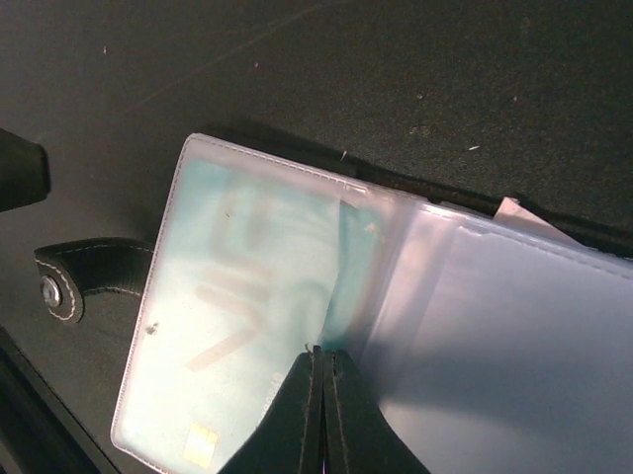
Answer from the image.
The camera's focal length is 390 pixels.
Prompt: Looking at the image, how far left or right of the fingertips is the teal credit card at pixel 271,244, in cm?
Response: 1.3cm to the left.

Prompt: How far ahead, along the approach direction, is the teal credit card at pixel 271,244 from the gripper fingers, in cm?
Response: 1.2cm.

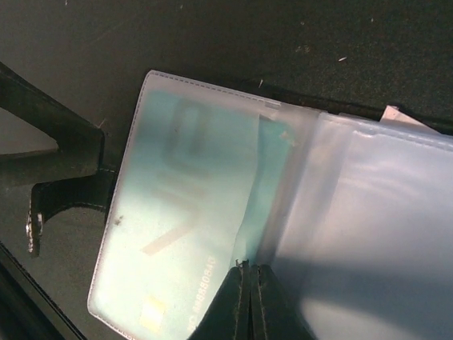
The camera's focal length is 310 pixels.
Prompt: Looking at the image, how far left or right of the fingertips is the teal credit card at pixel 201,174, in cm?
Response: 1.6cm to the left.

Prompt: How far ahead, along the approach direction, is the teal credit card at pixel 201,174 from the gripper fingers, in cm?
Response: 1.7cm.

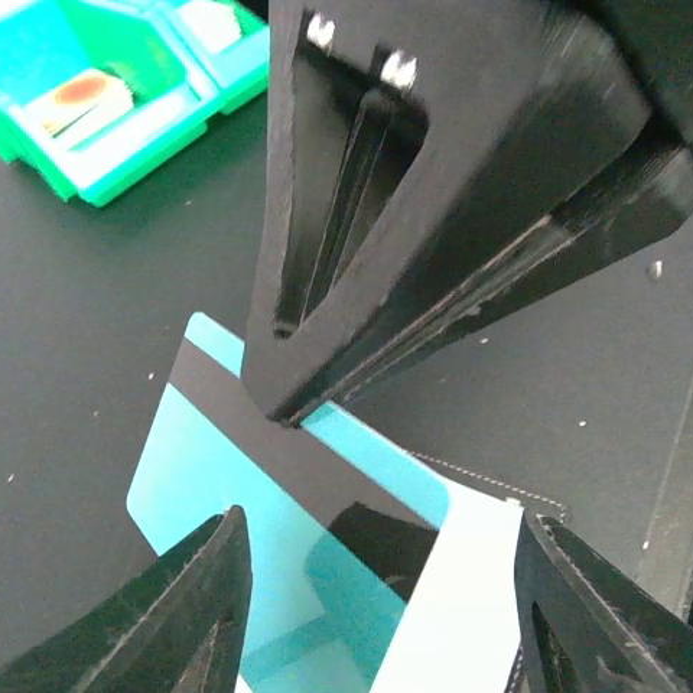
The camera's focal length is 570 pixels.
Prompt: Looking at the image, how far left or right of the fingertips is the teal credit card at pixel 344,508, in cm?
Response: 0.6cm to the left.

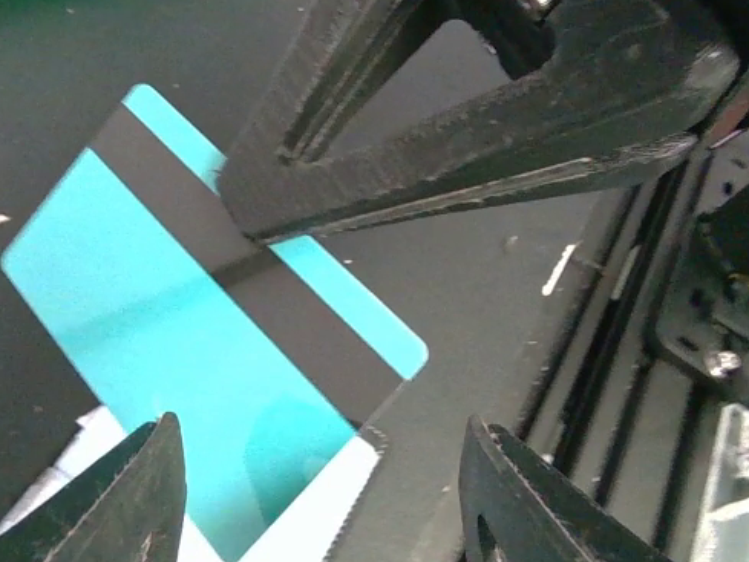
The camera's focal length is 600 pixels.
Prompt: Looking at the image, how far left or right of the fingertips is the teal credit card at pixel 273,354, in cm?
Response: 0.9cm to the left.

